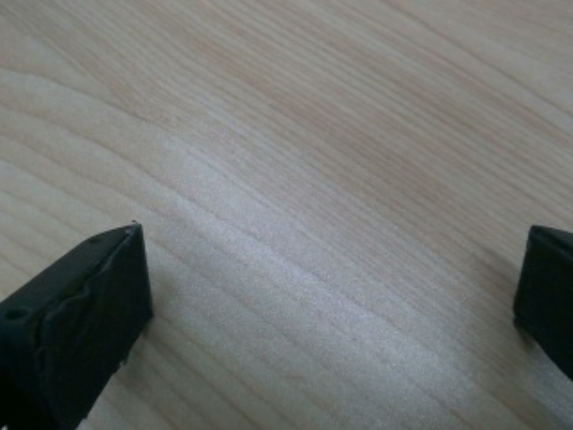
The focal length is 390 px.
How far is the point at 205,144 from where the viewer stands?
0.379 feet

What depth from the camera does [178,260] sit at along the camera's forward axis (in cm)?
10.2

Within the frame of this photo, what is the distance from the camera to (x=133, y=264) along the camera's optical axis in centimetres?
8.0

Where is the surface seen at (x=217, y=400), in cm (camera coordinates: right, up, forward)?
(-1.6, -4.2, 8.9)

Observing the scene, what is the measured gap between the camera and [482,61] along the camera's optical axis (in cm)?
12.7

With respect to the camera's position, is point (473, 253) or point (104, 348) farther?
point (473, 253)

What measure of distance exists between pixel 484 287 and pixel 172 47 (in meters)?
0.121

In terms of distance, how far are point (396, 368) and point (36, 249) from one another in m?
0.097

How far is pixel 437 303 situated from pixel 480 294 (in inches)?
0.46

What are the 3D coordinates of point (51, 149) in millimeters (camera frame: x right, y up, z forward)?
(-70, 19, 116)

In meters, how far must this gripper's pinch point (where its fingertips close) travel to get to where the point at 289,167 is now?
0.025

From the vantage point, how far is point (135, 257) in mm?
80

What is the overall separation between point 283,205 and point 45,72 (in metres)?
0.091

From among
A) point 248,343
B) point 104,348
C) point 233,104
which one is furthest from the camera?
point 233,104

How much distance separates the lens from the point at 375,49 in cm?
12.9

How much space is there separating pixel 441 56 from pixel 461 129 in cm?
2.9

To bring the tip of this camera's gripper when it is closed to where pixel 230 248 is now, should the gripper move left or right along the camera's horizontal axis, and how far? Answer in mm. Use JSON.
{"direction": "left", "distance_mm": 27}

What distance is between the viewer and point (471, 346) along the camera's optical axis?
0.092 m

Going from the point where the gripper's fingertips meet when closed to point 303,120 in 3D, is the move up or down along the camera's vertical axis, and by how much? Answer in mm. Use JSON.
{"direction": "up", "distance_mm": 37}

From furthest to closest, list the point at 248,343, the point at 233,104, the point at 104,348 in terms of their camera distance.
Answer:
the point at 233,104
the point at 248,343
the point at 104,348

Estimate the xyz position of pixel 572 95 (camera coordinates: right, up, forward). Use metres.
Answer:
(0.091, 0.038, 0.121)

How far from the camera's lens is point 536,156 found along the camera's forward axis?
112mm

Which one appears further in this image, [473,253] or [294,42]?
[294,42]

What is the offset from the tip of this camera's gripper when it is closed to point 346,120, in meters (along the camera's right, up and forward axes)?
(0.006, 0.037, 0.006)

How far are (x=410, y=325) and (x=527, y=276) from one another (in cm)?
2.9

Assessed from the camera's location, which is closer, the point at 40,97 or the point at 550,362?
the point at 550,362

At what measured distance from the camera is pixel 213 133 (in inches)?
4.61
